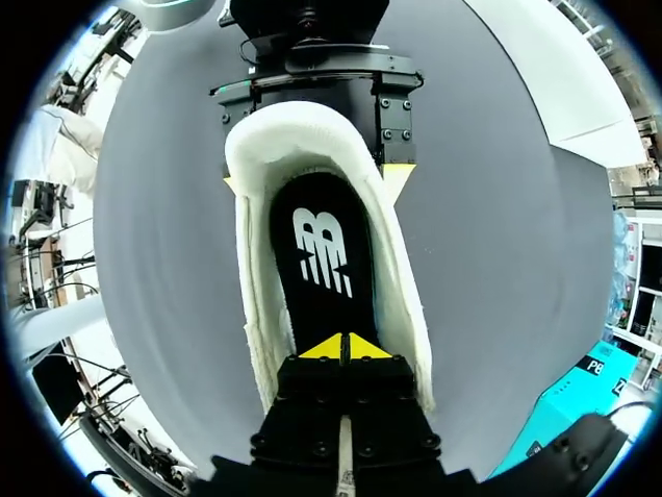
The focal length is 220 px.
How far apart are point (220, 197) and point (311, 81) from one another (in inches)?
4.70

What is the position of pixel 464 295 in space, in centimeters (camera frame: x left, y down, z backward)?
(-12.0, 4.2, -16.8)

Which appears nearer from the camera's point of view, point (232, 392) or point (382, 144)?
point (382, 144)

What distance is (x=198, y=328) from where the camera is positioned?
0.18 metres

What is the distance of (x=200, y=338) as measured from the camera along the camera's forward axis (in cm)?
17.9

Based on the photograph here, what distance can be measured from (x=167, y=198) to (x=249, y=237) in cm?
16.3

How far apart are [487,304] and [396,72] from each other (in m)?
0.21

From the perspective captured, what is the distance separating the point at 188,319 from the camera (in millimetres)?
178

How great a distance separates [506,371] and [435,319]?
0.15m

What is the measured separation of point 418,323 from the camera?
81 millimetres

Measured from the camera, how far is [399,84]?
9.6cm

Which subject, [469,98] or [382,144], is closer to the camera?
[382,144]

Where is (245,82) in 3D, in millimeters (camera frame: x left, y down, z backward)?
(55, -101, -98)

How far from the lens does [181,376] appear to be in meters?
0.18

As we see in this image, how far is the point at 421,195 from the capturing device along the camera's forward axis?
0.16 meters

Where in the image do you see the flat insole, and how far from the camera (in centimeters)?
(326,258), 13.3 centimeters

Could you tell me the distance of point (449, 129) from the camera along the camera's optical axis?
159mm

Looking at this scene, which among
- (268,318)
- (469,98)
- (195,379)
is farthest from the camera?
(195,379)
